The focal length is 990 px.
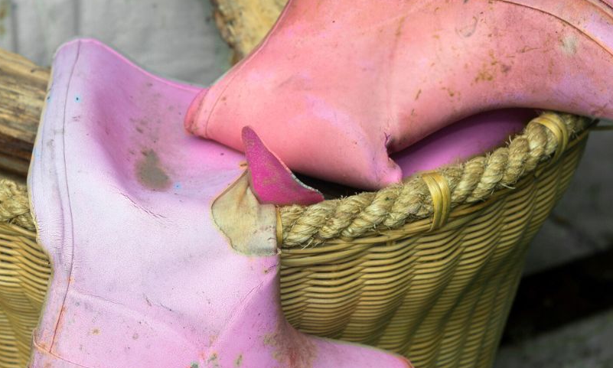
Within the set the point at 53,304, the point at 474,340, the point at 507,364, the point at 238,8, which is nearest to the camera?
the point at 53,304

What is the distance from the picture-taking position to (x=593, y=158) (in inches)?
69.5

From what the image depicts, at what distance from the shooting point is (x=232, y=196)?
0.66m

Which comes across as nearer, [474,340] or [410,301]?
[410,301]

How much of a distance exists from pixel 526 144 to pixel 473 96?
6 centimetres

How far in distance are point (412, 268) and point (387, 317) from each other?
6cm

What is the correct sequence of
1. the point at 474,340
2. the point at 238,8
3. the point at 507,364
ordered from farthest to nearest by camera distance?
1. the point at 507,364
2. the point at 238,8
3. the point at 474,340

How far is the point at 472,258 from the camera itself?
0.75 m

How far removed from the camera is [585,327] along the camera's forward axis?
1.43 metres

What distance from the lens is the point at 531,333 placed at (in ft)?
4.62

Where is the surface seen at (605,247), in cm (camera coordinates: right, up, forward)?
(46, -10, 155)

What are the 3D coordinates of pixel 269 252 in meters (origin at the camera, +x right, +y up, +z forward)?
(-0.02, -0.04, 0.64)

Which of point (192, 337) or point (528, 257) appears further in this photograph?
point (528, 257)

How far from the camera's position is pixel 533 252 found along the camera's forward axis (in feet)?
4.98

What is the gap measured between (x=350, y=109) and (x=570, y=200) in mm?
991

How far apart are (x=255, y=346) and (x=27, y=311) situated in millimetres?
188

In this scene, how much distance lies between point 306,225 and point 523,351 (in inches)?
32.7

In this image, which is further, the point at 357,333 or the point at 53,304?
the point at 357,333

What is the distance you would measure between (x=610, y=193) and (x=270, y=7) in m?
0.80

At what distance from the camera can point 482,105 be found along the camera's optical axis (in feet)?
2.52

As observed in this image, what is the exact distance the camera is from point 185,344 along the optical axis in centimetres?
63

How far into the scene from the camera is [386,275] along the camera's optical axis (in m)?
0.70

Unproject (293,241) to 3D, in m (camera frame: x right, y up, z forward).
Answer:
(-0.01, -0.04, 0.65)
